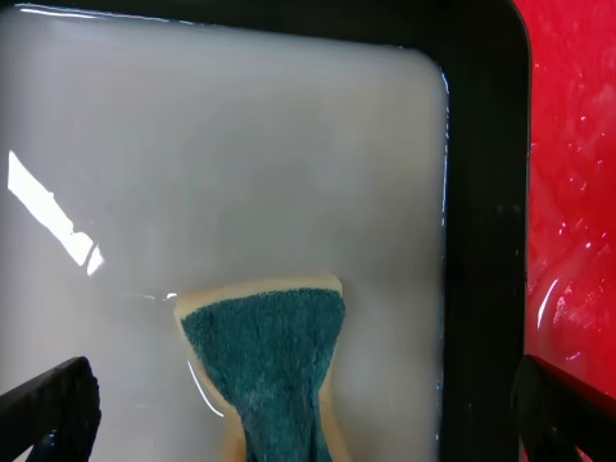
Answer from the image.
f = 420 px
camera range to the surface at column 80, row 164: 0.143 m
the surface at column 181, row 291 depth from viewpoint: 0.148 m
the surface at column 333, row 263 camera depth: 0.158 m
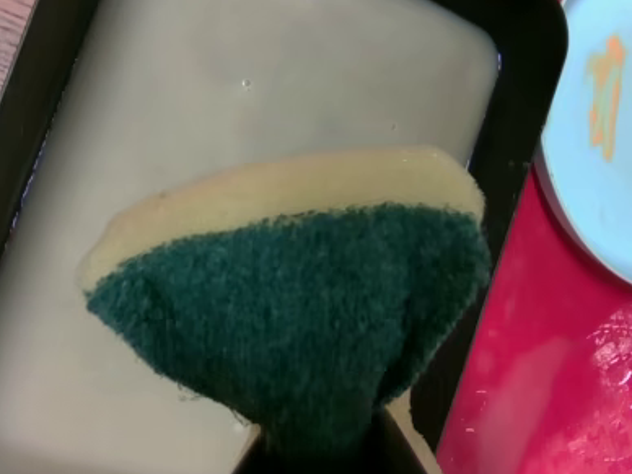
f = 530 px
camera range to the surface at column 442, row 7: 0.244 m
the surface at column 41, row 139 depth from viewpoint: 0.202 m
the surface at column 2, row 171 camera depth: 0.181 m
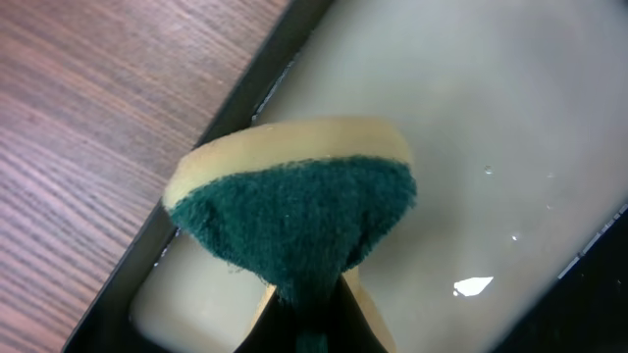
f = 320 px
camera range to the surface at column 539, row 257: 0.161 m
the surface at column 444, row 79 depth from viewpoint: 0.140 m
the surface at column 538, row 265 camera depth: 0.162 m
